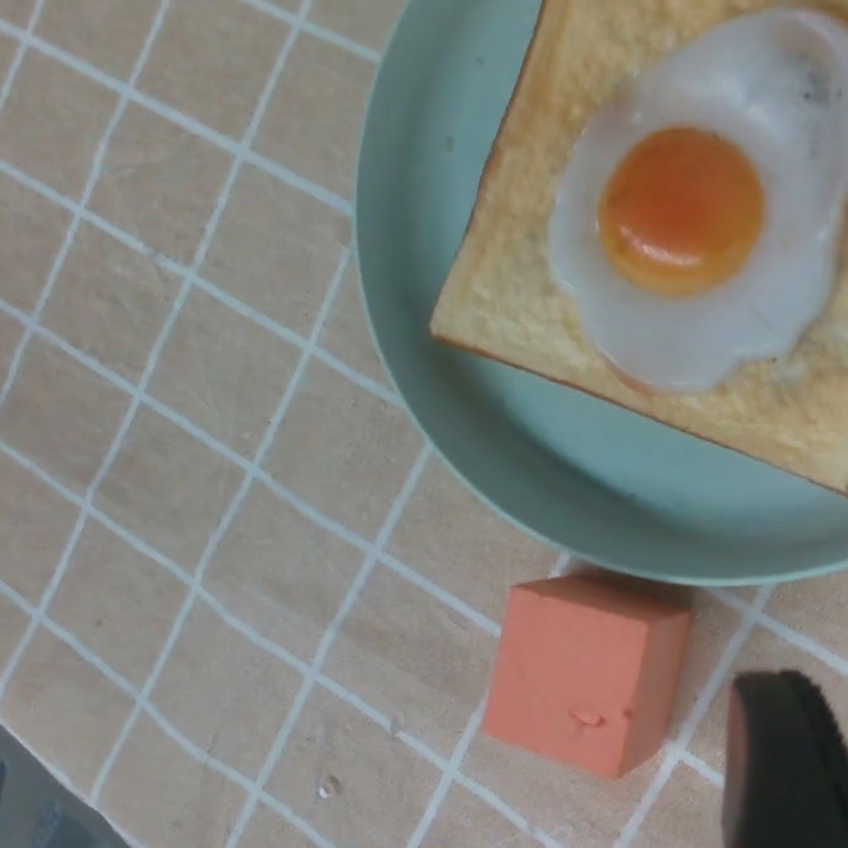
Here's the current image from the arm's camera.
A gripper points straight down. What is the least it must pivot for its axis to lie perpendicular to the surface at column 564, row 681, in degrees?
2°.
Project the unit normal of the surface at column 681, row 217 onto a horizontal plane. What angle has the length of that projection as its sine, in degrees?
5°.
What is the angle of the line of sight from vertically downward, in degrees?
28°.
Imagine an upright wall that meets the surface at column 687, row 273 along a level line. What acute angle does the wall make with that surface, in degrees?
63°.
